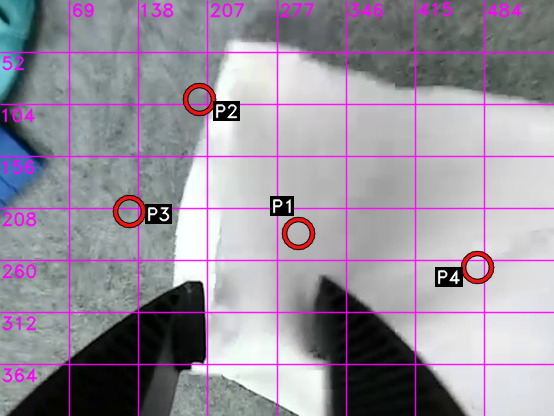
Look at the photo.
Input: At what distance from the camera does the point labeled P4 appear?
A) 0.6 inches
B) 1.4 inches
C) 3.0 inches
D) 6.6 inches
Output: D) 6.6 inches
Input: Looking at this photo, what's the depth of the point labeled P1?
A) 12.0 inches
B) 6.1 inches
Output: B) 6.1 inches
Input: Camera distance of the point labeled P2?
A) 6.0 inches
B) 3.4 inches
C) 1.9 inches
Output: A) 6.0 inches
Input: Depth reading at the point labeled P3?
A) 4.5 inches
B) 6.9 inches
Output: B) 6.9 inches
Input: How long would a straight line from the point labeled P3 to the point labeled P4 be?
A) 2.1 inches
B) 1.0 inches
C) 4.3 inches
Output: C) 4.3 inches
